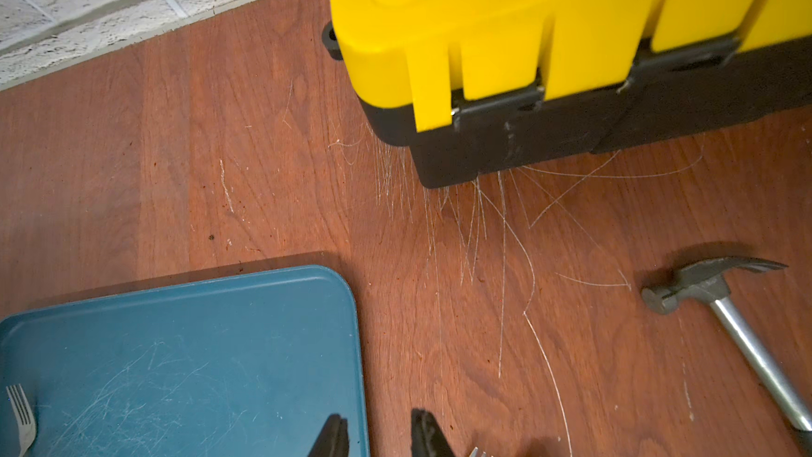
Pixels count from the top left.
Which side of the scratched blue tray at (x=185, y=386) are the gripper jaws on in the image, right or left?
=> right
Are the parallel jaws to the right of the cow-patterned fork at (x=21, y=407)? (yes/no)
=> yes
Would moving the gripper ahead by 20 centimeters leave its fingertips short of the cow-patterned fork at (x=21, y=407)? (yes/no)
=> no
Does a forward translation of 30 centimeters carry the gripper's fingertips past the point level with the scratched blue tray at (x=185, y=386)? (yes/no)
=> yes
